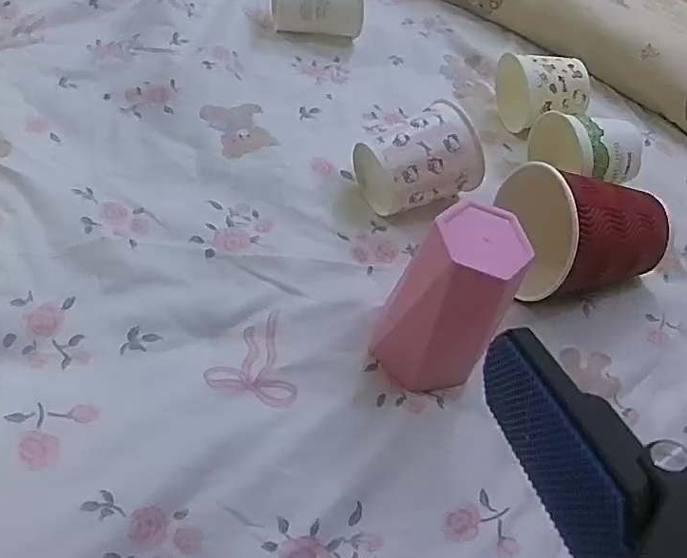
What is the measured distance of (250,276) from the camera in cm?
34.2

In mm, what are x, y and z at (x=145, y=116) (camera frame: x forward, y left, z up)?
(406, 147, 120)

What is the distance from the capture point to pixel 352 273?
1.185 ft

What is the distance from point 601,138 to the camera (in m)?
0.407

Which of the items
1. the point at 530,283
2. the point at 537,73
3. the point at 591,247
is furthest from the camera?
the point at 537,73

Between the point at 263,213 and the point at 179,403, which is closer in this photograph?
the point at 179,403

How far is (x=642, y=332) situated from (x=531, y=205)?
127 millimetres

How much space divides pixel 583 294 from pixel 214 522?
0.911 feet

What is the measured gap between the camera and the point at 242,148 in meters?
0.408

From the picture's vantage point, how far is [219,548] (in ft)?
0.780

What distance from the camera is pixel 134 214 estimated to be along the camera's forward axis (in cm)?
34.6

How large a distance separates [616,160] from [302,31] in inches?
12.18

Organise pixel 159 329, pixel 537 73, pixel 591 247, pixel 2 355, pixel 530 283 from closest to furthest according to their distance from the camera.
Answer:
pixel 2 355
pixel 159 329
pixel 591 247
pixel 530 283
pixel 537 73

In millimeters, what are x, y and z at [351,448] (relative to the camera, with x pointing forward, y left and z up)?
(287, -6, -85)

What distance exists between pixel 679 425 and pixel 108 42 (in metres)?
0.535

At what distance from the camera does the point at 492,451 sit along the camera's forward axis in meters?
0.301

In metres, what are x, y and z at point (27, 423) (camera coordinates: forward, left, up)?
(0.242, 0.143, -0.075)

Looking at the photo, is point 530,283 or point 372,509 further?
point 530,283

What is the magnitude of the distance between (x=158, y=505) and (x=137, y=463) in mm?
23

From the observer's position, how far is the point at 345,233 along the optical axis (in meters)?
0.379

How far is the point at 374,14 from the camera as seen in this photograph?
582 millimetres

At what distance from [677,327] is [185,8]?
0.511m

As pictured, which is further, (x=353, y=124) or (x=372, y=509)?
(x=353, y=124)
